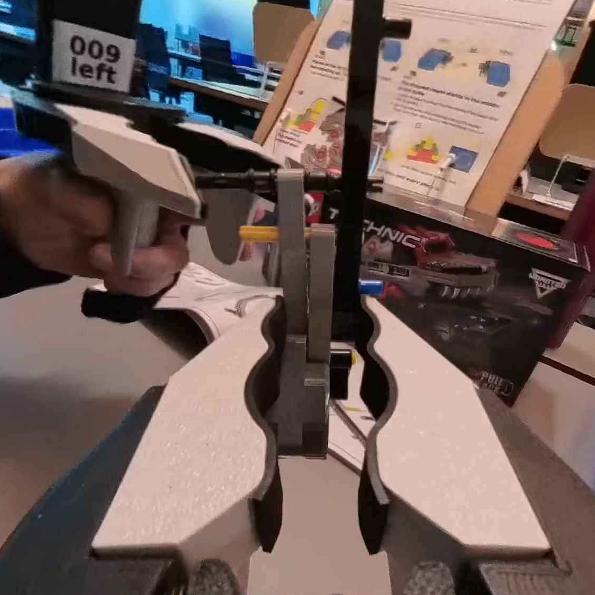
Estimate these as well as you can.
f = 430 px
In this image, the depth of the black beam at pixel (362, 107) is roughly 124 mm.
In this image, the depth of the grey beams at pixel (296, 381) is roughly 137 mm.
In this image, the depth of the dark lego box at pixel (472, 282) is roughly 359 mm.
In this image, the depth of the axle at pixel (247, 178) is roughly 142 mm.
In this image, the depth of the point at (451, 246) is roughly 360 mm.
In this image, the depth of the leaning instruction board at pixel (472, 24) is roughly 500 mm.
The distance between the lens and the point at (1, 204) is 253 mm.
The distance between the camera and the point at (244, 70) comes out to 4924 mm.
